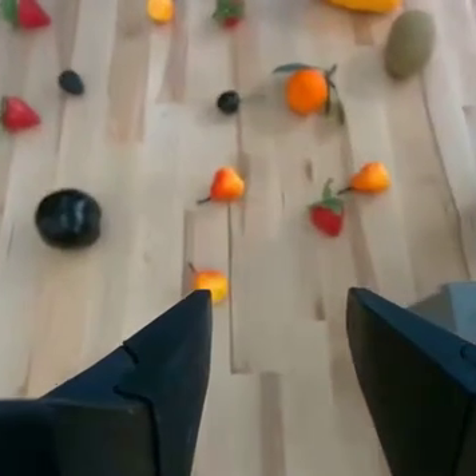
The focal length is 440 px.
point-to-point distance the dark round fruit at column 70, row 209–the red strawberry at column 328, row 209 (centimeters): 23.3
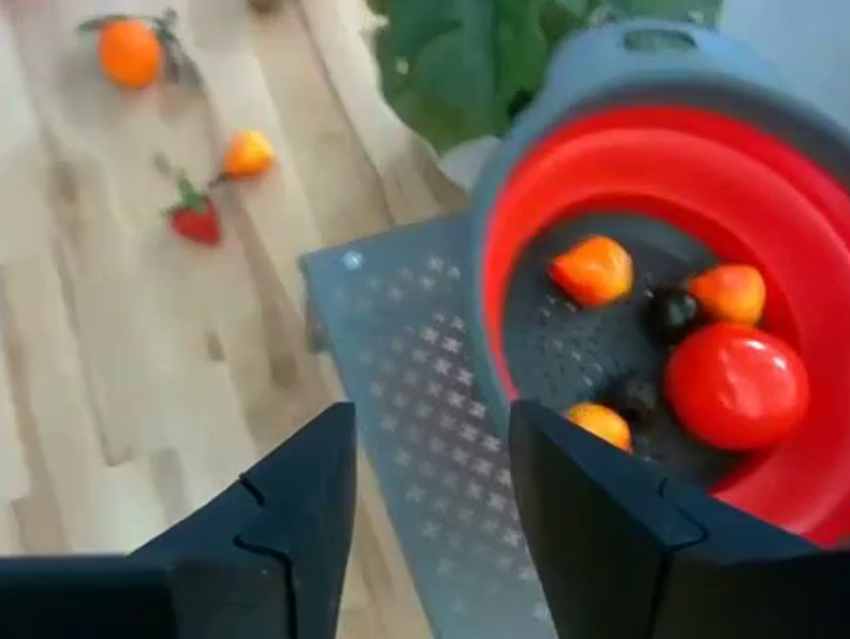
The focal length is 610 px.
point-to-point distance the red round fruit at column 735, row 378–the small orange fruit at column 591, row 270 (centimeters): 7.3
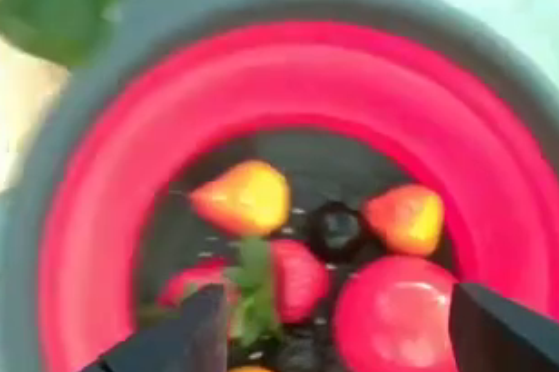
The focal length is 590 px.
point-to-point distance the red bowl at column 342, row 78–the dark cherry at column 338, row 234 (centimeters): 6.2
